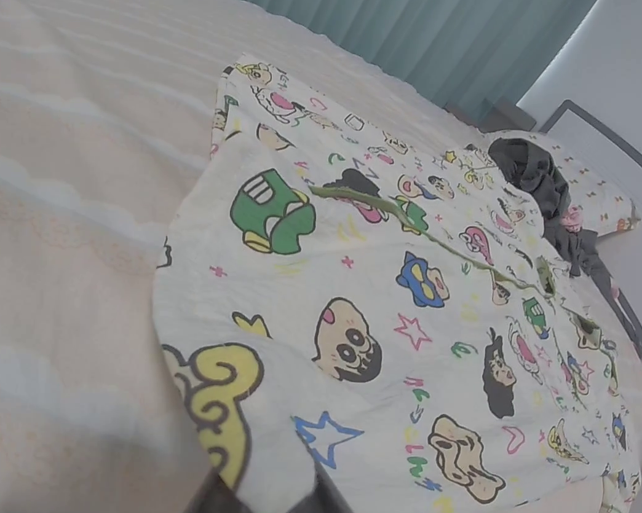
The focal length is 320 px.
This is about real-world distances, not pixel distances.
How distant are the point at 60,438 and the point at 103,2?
59.1cm

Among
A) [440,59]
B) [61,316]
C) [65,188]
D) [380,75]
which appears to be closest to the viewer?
[61,316]

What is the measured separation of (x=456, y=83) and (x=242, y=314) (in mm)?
1967

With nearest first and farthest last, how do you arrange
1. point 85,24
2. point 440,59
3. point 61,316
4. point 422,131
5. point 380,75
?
point 61,316 → point 85,24 → point 422,131 → point 380,75 → point 440,59

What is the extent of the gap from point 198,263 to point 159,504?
0.277 feet

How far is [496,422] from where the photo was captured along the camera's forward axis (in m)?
0.165

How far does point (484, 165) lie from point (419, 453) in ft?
1.846

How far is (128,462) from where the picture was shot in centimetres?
7.0

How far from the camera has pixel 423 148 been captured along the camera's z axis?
512mm

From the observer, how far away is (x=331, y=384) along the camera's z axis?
0.376ft

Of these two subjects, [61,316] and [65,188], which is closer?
[61,316]

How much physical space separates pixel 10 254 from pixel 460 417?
215mm

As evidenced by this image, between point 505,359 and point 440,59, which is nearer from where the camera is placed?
point 505,359

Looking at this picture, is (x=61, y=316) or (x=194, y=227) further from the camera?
(x=194, y=227)

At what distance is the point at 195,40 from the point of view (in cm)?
36.3

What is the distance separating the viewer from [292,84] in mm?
355

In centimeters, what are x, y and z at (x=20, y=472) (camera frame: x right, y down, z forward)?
(-7.7, 5.9, 5.0)

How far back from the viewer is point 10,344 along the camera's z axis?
6.7 centimetres

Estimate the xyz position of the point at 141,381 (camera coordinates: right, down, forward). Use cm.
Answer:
(-5.6, 4.0, 8.6)

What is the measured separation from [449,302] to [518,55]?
201.9cm

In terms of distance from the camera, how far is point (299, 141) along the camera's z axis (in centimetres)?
26.5

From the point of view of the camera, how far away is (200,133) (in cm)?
20.4

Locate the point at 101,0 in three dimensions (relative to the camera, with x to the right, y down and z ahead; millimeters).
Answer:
(-327, -415, 343)
